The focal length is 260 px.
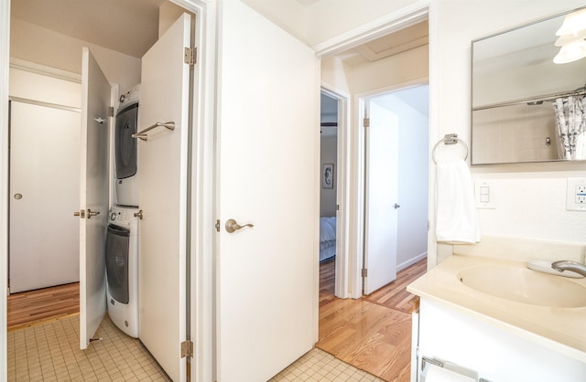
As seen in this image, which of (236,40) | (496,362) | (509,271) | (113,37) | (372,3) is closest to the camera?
(496,362)

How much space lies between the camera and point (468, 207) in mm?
1146

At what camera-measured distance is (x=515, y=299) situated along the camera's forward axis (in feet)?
3.08

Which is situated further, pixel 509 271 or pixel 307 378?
pixel 307 378

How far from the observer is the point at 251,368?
1354mm

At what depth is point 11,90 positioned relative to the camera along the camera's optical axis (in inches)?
95.3

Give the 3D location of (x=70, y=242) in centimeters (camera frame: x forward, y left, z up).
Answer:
(282, 244, -57)

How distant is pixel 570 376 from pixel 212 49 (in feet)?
5.57

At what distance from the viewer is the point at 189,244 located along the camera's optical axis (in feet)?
4.47

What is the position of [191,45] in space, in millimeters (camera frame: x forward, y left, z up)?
(1338, 526, 760)

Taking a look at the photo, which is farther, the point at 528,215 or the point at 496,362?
the point at 528,215

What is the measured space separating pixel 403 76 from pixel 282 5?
1300mm

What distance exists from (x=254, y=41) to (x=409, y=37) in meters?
1.51

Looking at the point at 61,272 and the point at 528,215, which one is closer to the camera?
the point at 528,215

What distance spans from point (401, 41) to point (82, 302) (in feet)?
10.1

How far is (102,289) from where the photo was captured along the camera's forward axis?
2.03m

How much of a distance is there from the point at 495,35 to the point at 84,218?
2.44 m

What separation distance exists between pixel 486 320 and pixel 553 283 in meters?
0.50

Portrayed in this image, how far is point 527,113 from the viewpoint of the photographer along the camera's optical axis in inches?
41.3

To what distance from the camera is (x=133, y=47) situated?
8.56 feet

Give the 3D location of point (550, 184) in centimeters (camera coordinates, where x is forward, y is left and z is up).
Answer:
(100, -101, 3)

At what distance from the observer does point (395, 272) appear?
3150mm

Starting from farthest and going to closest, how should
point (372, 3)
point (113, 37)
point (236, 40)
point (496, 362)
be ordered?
point (113, 37)
point (372, 3)
point (236, 40)
point (496, 362)
